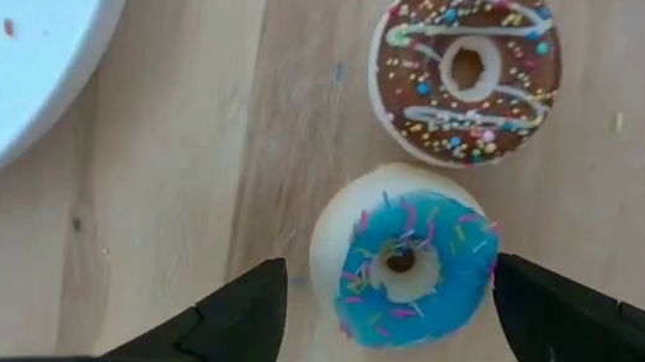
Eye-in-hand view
> Estimate how far from the lens the spot at (277, 14) is.
(A) 16.8 inches
(B) 33.0 inches
(C) 4.4 inches
(D) 8.6 inches
(C) 4.4 inches
> For the log: distance between the tiny brown donut located at (468, 65) and the tiny blue donut located at (408, 270)?
(A) 2.0 inches
(B) 1.1 inches
(A) 2.0 inches
> Is the spot at (84, 140) at a shallower depth than the spot at (521, 314)?
(A) Yes
(B) No
(B) No
> How far is the tiny brown donut located at (468, 65) from where the picture was taken?
(A) 23.2 inches
(B) 6.9 inches
(C) 12.7 inches
(D) 3.8 inches
(D) 3.8 inches
